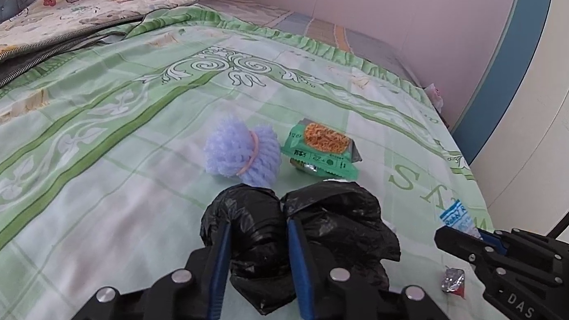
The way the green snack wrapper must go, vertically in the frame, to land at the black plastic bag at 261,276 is down.
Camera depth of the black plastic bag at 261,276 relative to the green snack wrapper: closer.
